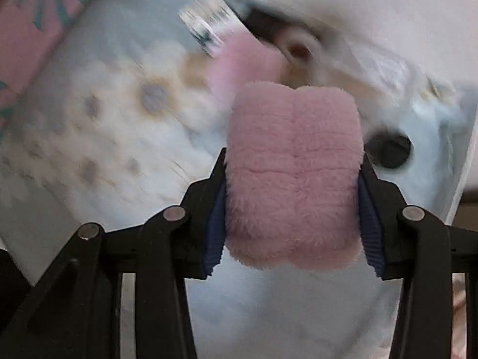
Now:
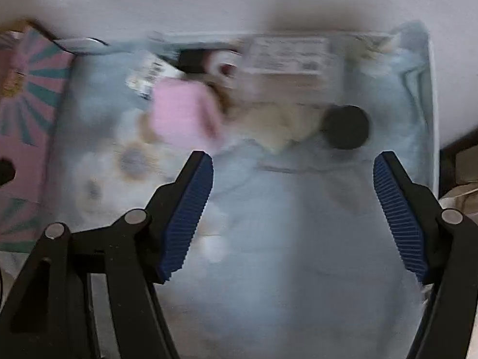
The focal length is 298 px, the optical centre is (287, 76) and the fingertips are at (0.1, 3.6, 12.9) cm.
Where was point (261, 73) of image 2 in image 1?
[339, 70]
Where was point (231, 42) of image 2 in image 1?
[310, 24]
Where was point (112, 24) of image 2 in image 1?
out of view
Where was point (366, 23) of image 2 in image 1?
[438, 66]
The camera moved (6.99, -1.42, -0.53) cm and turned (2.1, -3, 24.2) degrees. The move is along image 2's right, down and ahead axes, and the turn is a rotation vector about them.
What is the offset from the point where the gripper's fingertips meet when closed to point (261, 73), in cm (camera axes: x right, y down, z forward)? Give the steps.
Same point in image 1: (339, 70)
Lens distortion: small
Without the rotation = (339, 70) rotated by (-2.1, 3, -24.2) degrees = (350, 56)
Disparity in x = 350 - 261 = 89 px
Pixels from centre = 350 - 287 = 63 px
Depth = (focal length * move right - pixels from centre * move ahead) / disparity = (298 * 6.99 - 63 * (-0.53)) / 89 = (2083.02 - (-33.39)) / 89 = 2116.41 / 89 = 23.8 cm
Right of the camera = (x - centre x) * depth / focal length = (261 - 287) * 23.8 / 298 = -2.1 cm
Down from the camera = (y - centre y) * depth / focal length = (73 - 76) * 23.8 / 298 = -0.2 cm
From the fingertips = (right, down, depth) - fingertips = (-2.1, -0.2, 23.8) - (0.1, 3.6, 12.9) = (-2.2, -3.8, 10.9) cm
Between the fingers? no
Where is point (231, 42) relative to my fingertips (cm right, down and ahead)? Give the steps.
Same point in image 1: (310, 24)
Lens distortion: small
Without the rotation = (310, 24) rotated by (-2.1, 3, -24.2) degrees = (304, 27)
Disparity in x = 304 - 231 = 73 px
Pixels from centre = 304 - 287 = 17 px
Depth = (focal length * move right - pixels from centre * move ahead) / disparity = (298 * 6.99 - 17 * (-0.53)) / 73 = (2083.02 - (-9.01)) / 73 = 2092.03 / 73 = 28.7 cm
Right of the camera = (x - centre x) * depth / focal length = (231 - 287) * 28.7 / 298 = -5.4 cm
Down from the camera = (y - centre y) * depth / focal length = (42 - 76) * 28.7 / 298 = -3.3 cm
From the fingertips = (right, down, depth) - fingertips = (-5.4, -3.3, 28.7) - (0.1, 3.6, 12.9) = (-5.5, -6.9, 15.8) cm
Between the fingers? no
